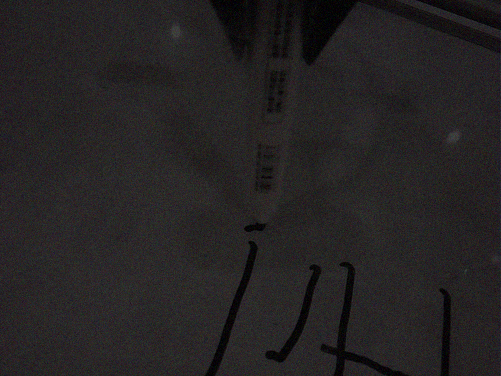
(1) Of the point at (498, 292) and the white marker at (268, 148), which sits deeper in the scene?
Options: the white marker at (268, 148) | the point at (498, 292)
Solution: the point at (498, 292)
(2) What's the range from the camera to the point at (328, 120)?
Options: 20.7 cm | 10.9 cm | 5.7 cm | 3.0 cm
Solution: 20.7 cm
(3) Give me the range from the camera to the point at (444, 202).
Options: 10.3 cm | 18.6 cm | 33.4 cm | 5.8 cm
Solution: 18.6 cm
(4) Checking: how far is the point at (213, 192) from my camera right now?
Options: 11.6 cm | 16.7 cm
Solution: 16.7 cm
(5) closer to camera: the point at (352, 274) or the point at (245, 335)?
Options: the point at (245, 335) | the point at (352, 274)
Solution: the point at (245, 335)
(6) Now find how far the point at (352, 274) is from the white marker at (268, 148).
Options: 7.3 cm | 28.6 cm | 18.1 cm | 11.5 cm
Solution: 7.3 cm
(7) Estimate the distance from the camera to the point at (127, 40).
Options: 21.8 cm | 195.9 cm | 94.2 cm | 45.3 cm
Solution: 21.8 cm
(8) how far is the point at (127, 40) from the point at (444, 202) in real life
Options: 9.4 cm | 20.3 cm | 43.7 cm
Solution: 20.3 cm
